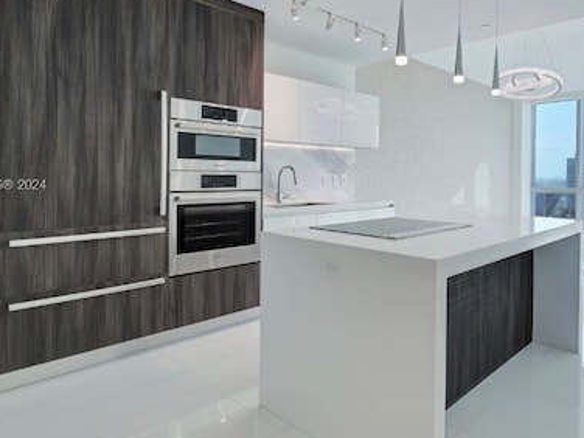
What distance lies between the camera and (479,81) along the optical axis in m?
7.30

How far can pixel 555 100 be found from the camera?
330 inches

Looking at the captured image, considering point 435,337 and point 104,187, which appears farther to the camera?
point 104,187

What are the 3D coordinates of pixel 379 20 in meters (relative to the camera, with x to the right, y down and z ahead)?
(0.73, -1.64, 3.64)

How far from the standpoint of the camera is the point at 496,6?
10.4ft

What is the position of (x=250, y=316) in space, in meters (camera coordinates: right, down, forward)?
(-0.31, 0.78, 3.87)

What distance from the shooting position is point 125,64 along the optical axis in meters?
2.97

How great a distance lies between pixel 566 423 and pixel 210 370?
197cm

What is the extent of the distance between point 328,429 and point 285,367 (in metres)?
0.36

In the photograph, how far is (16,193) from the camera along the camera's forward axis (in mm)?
2668

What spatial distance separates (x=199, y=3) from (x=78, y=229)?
1.73 m

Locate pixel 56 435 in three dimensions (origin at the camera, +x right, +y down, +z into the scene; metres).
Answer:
(-1.04, 0.97, 2.29)

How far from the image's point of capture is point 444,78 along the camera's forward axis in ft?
21.8

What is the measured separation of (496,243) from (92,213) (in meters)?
2.30

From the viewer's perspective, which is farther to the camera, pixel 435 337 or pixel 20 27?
pixel 20 27

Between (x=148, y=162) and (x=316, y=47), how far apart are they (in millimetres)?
2183

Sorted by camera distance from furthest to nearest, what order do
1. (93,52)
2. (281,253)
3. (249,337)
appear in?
(249,337), (93,52), (281,253)

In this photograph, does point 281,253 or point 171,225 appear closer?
point 281,253

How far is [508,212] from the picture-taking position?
340 inches

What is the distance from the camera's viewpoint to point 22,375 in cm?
281

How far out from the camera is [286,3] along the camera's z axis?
3393 mm

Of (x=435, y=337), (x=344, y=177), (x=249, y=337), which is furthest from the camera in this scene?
(x=344, y=177)

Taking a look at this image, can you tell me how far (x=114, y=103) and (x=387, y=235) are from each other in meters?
1.93
